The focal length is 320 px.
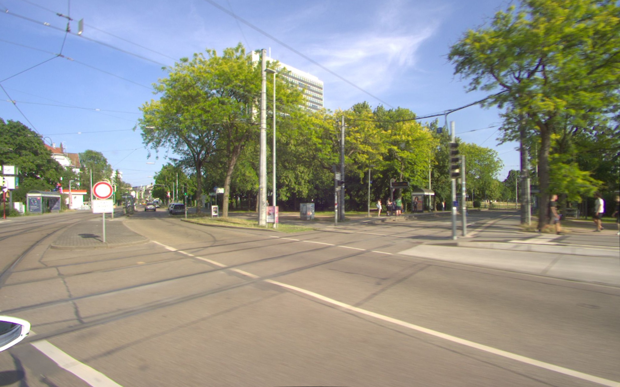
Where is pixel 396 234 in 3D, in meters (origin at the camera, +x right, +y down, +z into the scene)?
(4.24, 1.69, 15.63)

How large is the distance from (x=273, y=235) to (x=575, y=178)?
13.1 metres

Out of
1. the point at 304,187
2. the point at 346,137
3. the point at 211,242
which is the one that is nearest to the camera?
the point at 211,242

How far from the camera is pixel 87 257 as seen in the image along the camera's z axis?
352 inches

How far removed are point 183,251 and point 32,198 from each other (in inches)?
1641

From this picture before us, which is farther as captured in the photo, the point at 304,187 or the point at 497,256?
the point at 304,187

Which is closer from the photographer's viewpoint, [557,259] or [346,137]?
[557,259]

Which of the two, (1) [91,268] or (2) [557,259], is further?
(2) [557,259]

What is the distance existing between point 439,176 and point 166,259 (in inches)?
1728

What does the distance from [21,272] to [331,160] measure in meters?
25.0

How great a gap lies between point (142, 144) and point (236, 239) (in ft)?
93.8

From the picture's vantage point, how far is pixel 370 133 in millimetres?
28595

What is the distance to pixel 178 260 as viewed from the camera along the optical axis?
8.48 meters

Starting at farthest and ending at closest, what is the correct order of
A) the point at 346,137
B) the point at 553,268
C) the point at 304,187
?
the point at 304,187
the point at 346,137
the point at 553,268

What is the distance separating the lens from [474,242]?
11005 mm

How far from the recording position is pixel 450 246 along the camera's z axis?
1083 centimetres

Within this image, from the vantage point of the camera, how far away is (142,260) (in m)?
8.48

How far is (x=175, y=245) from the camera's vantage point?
11.7 metres

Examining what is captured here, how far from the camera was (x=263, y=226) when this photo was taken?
63.8 ft

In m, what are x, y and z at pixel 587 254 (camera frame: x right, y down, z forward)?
(7.39, 1.41, 8.45)

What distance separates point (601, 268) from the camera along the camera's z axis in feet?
23.7

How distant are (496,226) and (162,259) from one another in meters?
17.8

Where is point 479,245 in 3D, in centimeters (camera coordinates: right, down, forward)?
(547, 143, 1026)
